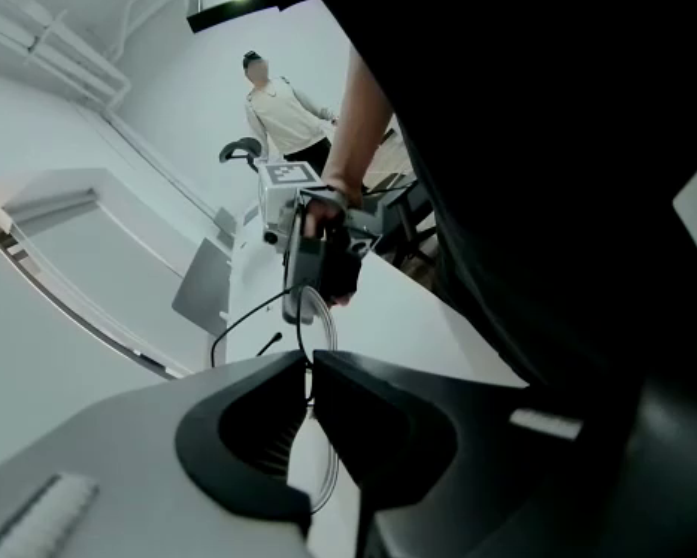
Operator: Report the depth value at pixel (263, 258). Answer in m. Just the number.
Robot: 1.148
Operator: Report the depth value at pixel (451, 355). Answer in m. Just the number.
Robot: 0.354
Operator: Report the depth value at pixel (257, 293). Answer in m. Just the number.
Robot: 0.961
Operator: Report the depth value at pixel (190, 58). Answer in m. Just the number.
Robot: 1.419
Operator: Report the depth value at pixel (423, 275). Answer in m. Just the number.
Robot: 1.299
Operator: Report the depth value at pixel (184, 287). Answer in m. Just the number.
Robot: 0.829
